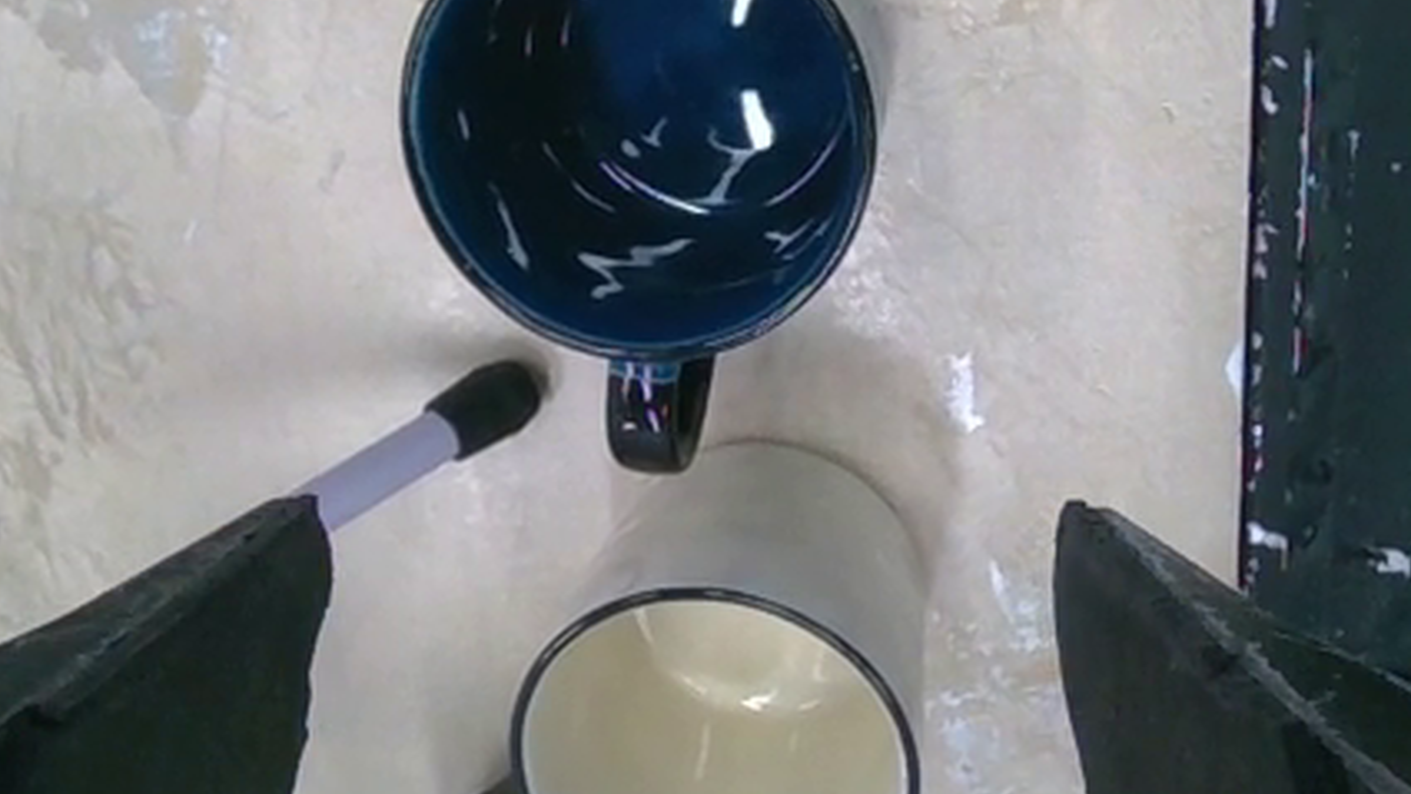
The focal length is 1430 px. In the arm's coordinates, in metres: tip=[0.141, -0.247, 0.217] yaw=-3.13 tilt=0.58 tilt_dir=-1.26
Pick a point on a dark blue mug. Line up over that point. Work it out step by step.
Dark blue mug: at (642, 111)
Going straight down, the gripper lands at: (840, 244)
Error right in the image ≈ -0.059 m
Error up in the image ≈ 0.010 m
Image right, in the arm's axes = (cos(yaw), sin(yaw)) = (cos(-3.13), sin(-3.13)) = (-1.000, -0.012)
Image up, in the arm's axes = (-sin(yaw), cos(yaw)) = (0.012, -1.000)
Move = error right · image right + error up · image up = -0.059 · (-1.000, -0.012) + 0.010 · (0.012, -1.000) = (0.059, -0.009) m
Target = tip + move = (0.141, -0.247) + (0.059, -0.009) = (0.200, -0.256) m
Distance to move = √(0.059² + (-0.009)²) = 0.060 m
Lined up already (within 0.02 m)? 0.060 ≥ 0.02, so no
